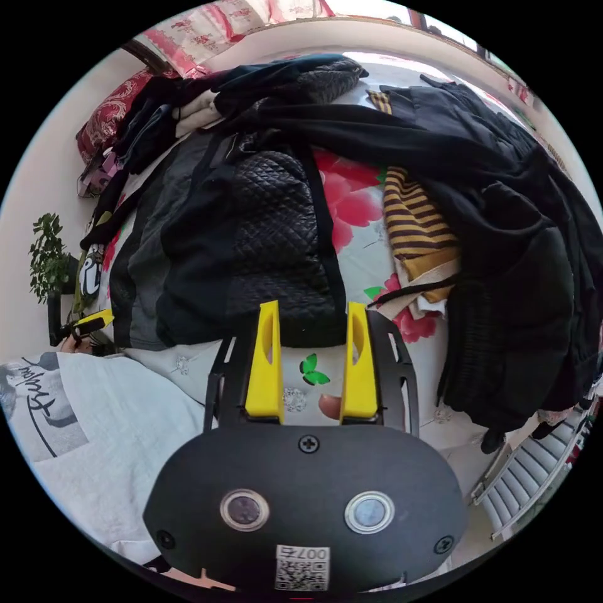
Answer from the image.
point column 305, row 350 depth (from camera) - 182 mm
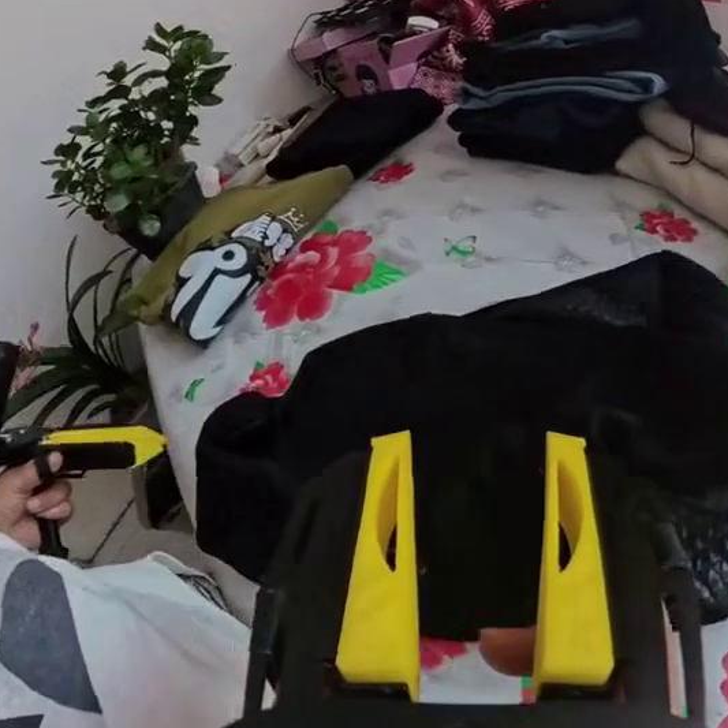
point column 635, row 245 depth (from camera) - 381 mm
